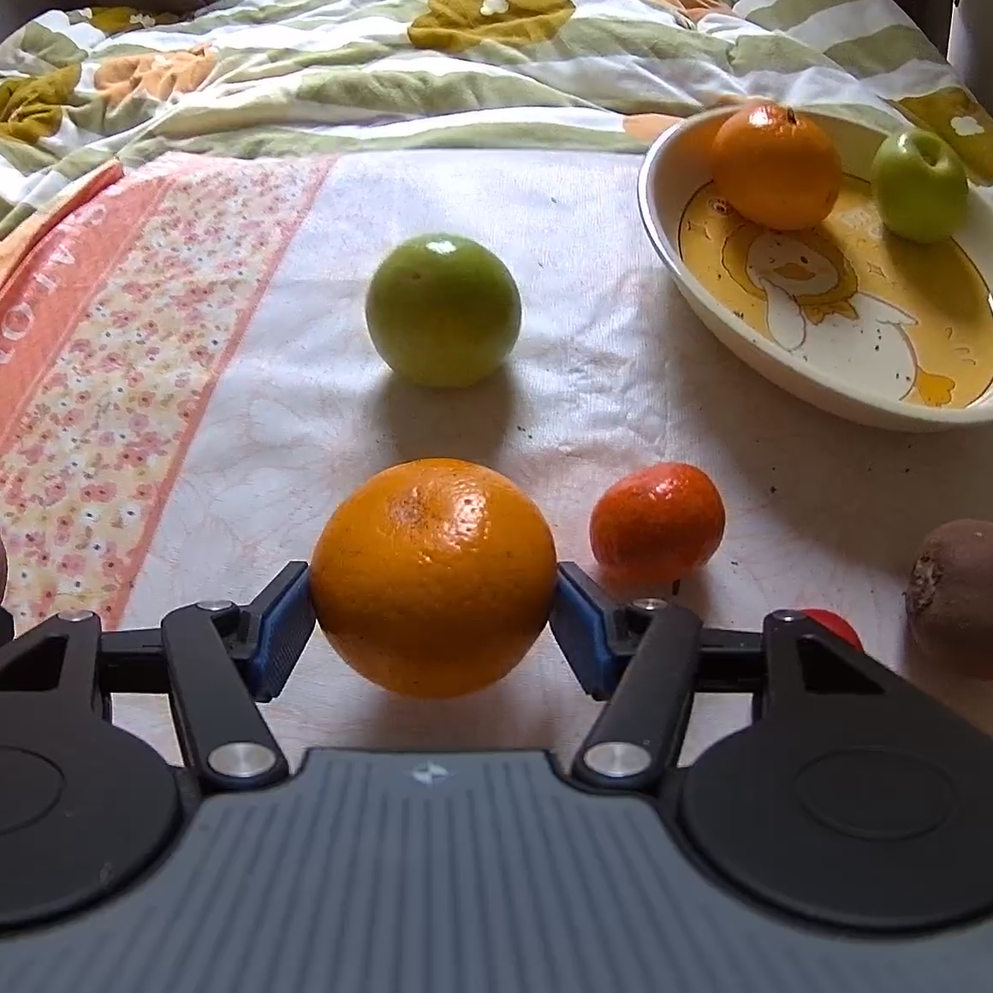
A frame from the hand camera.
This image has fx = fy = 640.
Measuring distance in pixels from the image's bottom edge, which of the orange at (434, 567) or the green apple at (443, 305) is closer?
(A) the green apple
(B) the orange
(B)
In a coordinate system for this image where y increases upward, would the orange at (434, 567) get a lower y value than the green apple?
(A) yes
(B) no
(A)
